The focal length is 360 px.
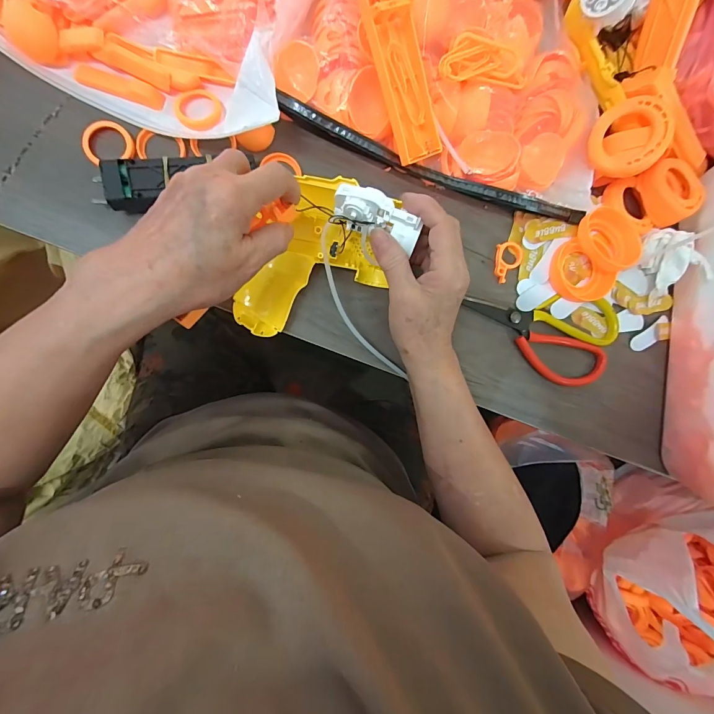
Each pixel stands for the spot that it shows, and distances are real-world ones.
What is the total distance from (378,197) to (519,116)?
0.168m

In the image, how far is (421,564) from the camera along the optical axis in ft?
0.627

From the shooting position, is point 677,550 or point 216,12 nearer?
point 216,12

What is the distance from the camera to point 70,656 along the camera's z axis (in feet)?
0.420

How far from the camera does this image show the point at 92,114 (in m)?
0.276

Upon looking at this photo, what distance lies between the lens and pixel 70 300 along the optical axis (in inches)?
7.42

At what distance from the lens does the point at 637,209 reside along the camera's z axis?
34.0 cm

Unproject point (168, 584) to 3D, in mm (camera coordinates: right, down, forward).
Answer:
(-82, 99, 155)

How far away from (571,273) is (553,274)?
0.024 meters

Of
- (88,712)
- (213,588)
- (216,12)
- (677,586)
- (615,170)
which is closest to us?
(88,712)

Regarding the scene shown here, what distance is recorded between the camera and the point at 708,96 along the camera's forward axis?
1.003ft

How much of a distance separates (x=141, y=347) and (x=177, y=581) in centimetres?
39.4

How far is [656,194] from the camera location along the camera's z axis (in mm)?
330

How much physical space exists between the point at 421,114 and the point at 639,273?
26.8 cm

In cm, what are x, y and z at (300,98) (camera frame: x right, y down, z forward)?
(-4.4, -20.1, 27.5)

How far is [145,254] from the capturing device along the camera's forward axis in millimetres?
189

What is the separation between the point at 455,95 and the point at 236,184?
20.5 centimetres

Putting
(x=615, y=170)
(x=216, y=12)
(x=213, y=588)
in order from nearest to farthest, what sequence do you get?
(x=213, y=588)
(x=216, y=12)
(x=615, y=170)

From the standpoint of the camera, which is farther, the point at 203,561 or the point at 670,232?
the point at 670,232

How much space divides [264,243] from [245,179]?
1.40 inches

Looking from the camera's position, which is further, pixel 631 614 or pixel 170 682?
pixel 631 614

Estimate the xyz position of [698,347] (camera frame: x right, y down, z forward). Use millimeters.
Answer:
(312, -9, 324)

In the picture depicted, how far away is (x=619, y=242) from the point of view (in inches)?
12.92
